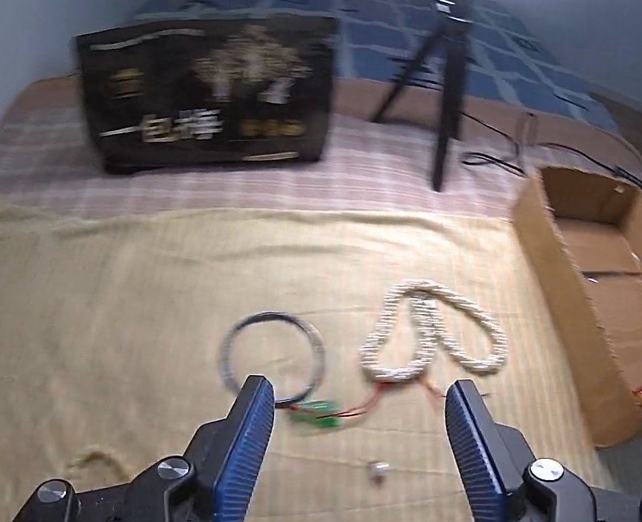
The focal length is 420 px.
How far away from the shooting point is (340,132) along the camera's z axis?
459 mm

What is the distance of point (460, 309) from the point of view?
325 millimetres

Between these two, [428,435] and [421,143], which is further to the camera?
[421,143]

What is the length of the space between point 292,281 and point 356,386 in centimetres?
9.4

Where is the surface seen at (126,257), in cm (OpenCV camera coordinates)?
(-15.7, -0.4, 31.8)

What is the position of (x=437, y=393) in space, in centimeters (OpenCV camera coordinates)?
(7.9, 9.1, 27.5)

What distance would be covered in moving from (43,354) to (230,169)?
24.0 centimetres

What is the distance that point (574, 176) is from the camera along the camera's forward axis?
37.0 centimetres

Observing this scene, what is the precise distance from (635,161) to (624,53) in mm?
1463

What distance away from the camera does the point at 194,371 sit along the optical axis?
0.884ft

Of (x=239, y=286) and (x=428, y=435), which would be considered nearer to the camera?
(x=428, y=435)

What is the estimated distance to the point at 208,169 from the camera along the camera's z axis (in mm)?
396

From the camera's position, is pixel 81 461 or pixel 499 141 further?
pixel 499 141

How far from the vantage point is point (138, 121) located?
34.8 centimetres

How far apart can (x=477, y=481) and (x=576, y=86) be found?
3.155 ft

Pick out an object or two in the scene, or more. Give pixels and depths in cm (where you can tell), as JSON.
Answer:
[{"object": "dark thin hoop", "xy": [272, 355]}, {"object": "black printed box", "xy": [211, 95], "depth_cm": 34.9}, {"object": "tripod", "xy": [452, 74], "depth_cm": 36.9}, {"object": "cardboard box", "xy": [553, 253], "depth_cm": 31.0}, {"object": "white beaded necklace", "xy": [430, 334]}]

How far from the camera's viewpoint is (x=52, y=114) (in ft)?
1.442

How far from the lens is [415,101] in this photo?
1.734ft
